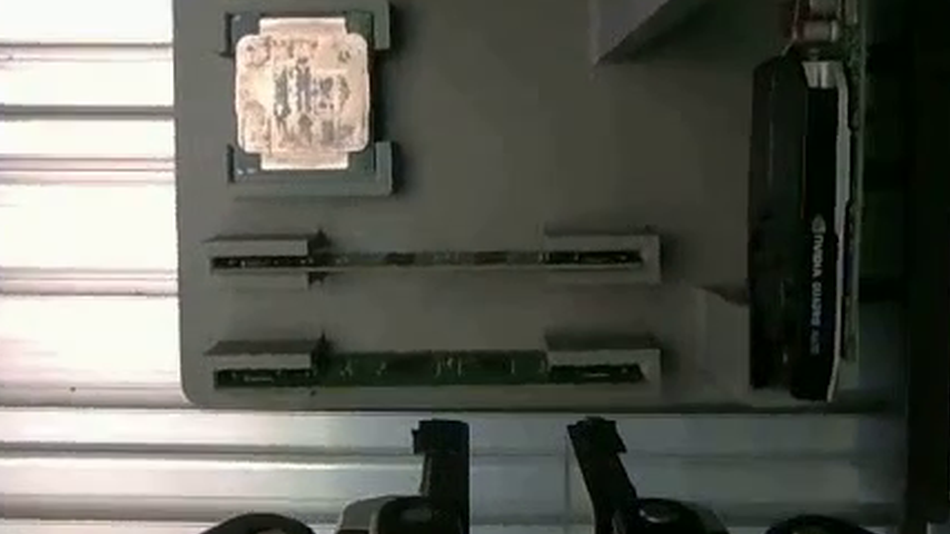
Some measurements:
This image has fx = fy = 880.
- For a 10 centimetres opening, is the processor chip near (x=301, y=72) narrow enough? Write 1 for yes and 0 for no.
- 1
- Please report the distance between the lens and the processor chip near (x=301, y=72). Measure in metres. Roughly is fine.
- The processor chip near (x=301, y=72) sits about 0.28 metres away.
